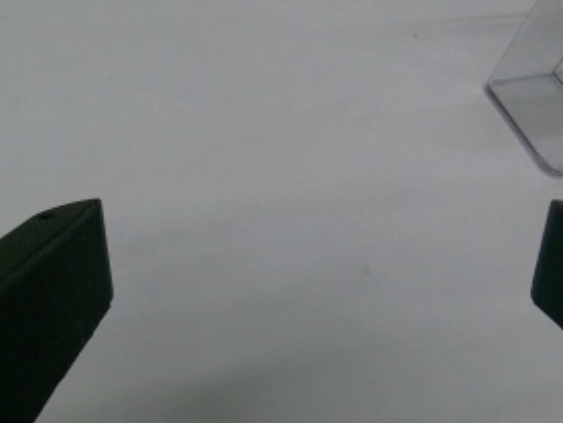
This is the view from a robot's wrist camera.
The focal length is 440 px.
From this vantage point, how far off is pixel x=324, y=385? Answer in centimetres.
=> 13.1 cm.
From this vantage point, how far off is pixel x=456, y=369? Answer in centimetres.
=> 13.7 cm.
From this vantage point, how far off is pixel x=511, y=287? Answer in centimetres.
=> 15.4 cm.
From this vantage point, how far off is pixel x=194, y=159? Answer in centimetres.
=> 17.2 cm.
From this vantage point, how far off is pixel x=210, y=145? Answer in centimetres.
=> 17.6 cm.
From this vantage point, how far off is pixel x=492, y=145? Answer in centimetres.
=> 19.2 cm.
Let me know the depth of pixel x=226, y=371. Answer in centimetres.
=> 13.1 cm.
